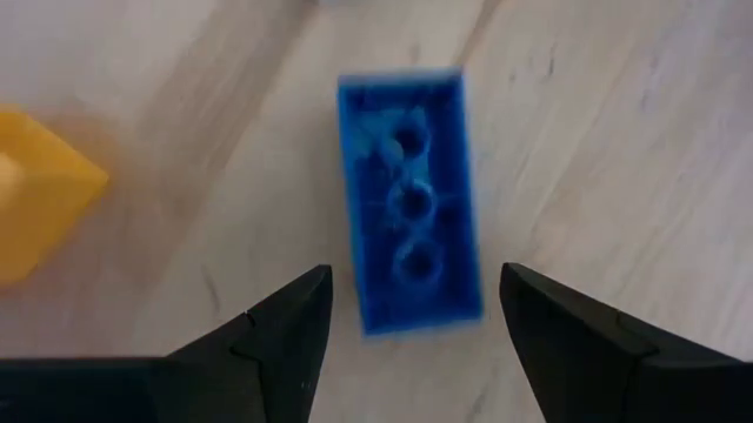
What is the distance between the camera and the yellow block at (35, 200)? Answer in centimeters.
8.6

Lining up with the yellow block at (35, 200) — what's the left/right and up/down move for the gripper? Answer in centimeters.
8.9 to the left, 2.8 up

